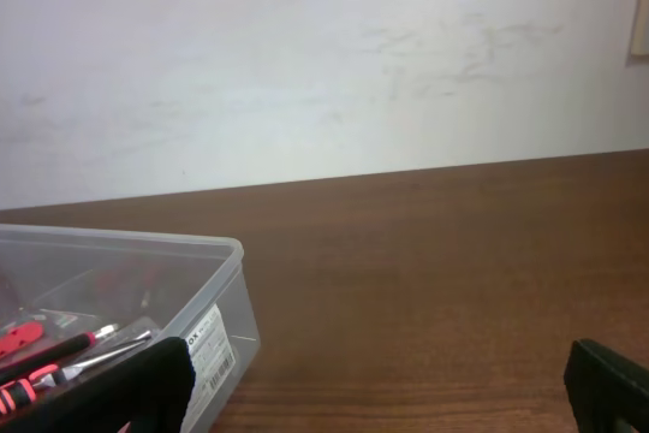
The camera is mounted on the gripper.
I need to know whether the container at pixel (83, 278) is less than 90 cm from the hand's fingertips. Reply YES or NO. YES
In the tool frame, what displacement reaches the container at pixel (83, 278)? 27.4 cm left, 13.1 cm down, 22.8 cm forward
